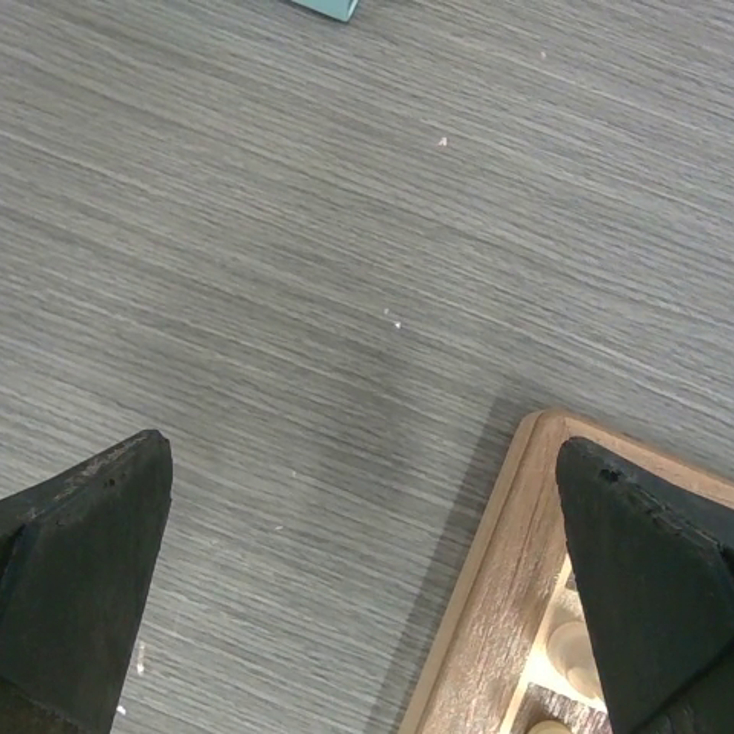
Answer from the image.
1. how much distance between gripper fingers and the board near (505, 679)
Give it in cm.
10.3
